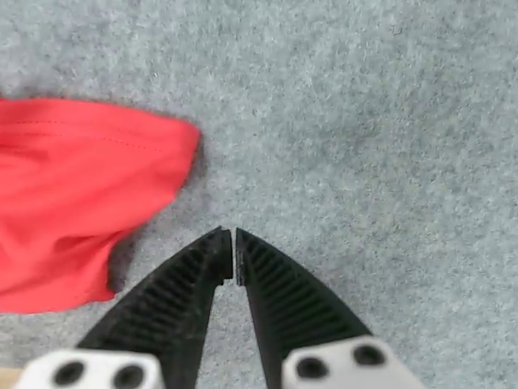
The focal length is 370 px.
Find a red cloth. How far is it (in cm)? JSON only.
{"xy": [89, 169], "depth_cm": 17.6}
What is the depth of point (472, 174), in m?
0.217
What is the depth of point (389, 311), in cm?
23.2
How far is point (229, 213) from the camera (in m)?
0.200
